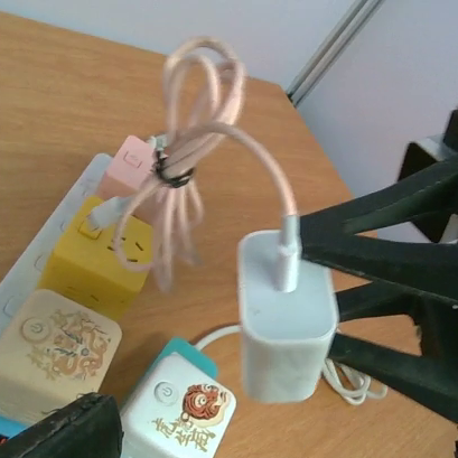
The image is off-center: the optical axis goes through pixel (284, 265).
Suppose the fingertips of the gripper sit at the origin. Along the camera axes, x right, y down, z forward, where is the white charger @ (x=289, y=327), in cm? (0.1, -1.6, 2.9)
